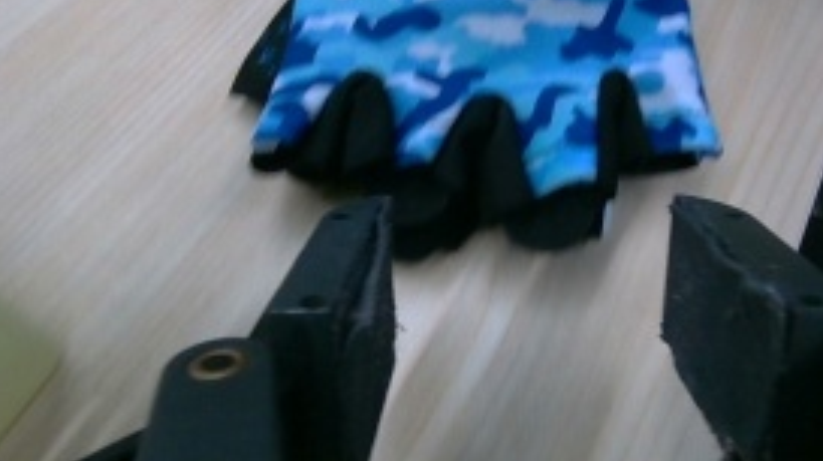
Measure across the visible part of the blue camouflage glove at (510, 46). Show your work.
Real span ≈ 9.7 cm
Endpoints: (257, 46), (691, 46)
Span in pixels = 691 - 257 = 434 px
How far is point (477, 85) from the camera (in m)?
0.129
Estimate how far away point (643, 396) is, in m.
0.121
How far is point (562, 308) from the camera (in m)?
0.130
